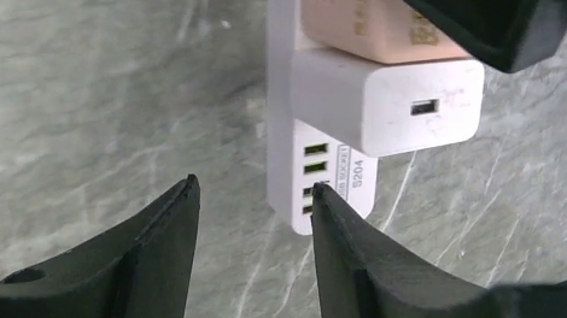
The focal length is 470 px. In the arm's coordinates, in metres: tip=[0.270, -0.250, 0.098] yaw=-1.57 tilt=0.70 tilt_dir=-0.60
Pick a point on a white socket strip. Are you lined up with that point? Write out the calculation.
White socket strip: pixel (291, 159)
Where the gripper would land if it went straight down: (183, 119)
Gap right in the image ~ 0.041 m
Gap up in the image ~ -0.016 m
Image right, in the arm's axes = (cos(yaw), sin(yaw)) = (cos(-1.57), sin(-1.57)) = (0.001, -1.000)
Image up, in the arm's axes = (-sin(yaw), cos(yaw)) = (1.000, 0.001)
Move = gap right * image right + gap up * image up = 0.041 * (0.001, -1.000) + (-0.016) * (1.000, 0.001) = (-0.016, -0.041) m
Target = tip + move = (0.270, -0.250) + (-0.016, -0.041) = (0.254, -0.291) m
Length of the move = sqrt((-0.016)**2 + (-0.041)**2) = 0.044 m
Lined up (within 0.02 m)? 0.044 >= 0.02, so no
